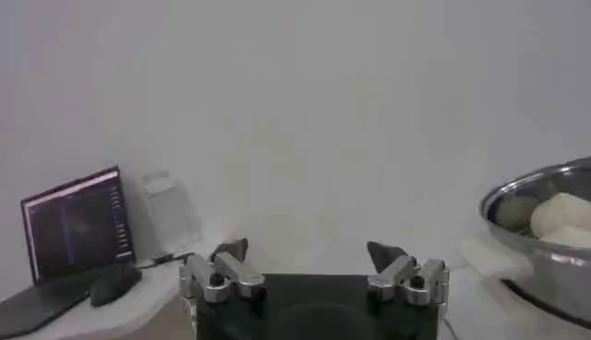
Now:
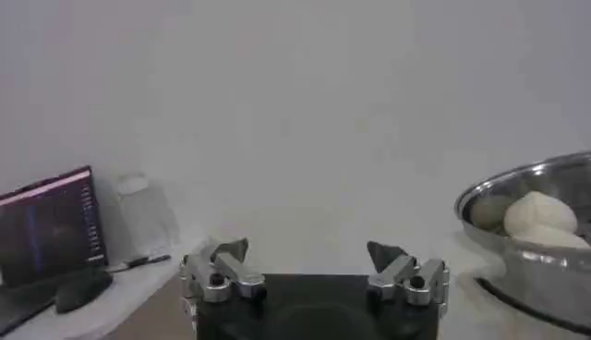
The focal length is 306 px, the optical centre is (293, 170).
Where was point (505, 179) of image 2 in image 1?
[532, 180]
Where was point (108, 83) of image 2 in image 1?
[134, 87]
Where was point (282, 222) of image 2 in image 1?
[302, 221]
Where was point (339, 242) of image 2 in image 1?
[359, 242]
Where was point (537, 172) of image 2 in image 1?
[566, 173]
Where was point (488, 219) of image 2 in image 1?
[515, 220]
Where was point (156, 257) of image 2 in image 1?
[180, 254]
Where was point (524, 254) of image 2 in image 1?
[552, 256]
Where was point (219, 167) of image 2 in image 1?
[241, 168]
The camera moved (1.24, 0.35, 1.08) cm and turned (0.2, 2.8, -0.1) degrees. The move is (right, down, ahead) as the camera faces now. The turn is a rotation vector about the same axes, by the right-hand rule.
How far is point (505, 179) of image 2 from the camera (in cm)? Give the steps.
Match in image 1: (532, 180)
Lens distortion: small
Corrected for the turn = (532, 180) rotated by (-0.2, -2.8, 0.1) degrees = (509, 181)
Parallax in x = 509 - 505 = 4 px, too small to triangulate
Depth ≈ 43.4 cm
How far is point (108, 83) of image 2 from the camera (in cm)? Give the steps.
Match in image 1: (134, 87)
Lens distortion: small
Corrected for the turn = (134, 87) rotated by (-0.2, -2.8, 0.1) degrees = (115, 86)
Parallax in x = 115 - 108 = 7 px, too small to triangulate
Depth ≈ 74.5 cm
